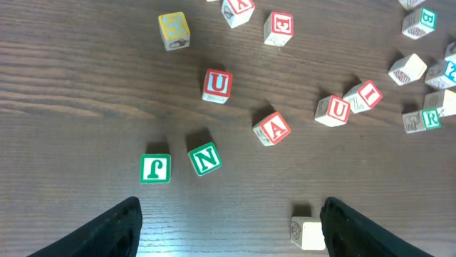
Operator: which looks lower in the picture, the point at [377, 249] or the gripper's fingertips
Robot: The point at [377, 249]
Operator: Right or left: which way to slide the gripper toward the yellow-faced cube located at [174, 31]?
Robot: Left
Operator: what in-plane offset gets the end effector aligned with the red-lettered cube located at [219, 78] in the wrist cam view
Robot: Left by 1.2 cm, up by 0.6 cm
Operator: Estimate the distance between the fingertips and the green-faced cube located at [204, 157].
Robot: 16.1 cm
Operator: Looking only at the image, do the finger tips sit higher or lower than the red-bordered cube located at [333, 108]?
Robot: Lower
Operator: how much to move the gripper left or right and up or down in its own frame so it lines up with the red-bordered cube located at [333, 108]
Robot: Right by 13.3 cm, down by 3.5 cm
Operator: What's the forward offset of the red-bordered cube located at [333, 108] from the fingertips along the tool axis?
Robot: 20.8 cm
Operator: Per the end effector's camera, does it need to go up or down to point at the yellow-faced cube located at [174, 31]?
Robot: Up
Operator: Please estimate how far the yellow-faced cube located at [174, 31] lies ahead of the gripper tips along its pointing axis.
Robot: 21.7 cm
